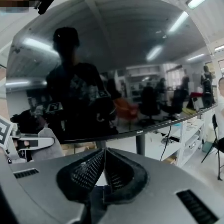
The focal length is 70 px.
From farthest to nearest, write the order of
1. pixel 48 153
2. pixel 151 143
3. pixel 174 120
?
pixel 151 143 → pixel 174 120 → pixel 48 153

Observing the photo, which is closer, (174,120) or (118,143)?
(174,120)

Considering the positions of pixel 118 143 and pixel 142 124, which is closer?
pixel 142 124

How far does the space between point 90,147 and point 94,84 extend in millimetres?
641

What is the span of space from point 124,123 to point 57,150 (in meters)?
0.23

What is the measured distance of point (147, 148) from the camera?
0.72 meters

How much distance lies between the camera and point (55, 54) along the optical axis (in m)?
0.17

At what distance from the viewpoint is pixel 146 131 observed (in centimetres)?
22.2

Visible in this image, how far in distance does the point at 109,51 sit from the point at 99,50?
3.0 cm

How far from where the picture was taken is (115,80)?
0.20 meters

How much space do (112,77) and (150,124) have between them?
0.591 ft

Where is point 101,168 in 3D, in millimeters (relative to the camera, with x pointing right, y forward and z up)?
(-14, 94, -84)

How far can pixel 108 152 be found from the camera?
0.10 meters

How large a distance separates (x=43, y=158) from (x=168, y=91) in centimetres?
43.3

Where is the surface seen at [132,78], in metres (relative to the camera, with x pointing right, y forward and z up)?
(0.059, 0.195, 0.093)

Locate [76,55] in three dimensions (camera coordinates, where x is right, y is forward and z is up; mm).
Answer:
(-100, 174, 167)

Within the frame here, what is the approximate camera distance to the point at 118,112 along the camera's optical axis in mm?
210

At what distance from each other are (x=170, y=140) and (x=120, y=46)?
981mm

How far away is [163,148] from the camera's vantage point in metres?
0.65

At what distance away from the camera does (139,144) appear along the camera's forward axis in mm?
364

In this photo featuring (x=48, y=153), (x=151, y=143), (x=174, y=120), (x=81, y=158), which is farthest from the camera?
(x=151, y=143)

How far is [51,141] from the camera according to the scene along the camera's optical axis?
17.3 centimetres

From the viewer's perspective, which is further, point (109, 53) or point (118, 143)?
point (118, 143)
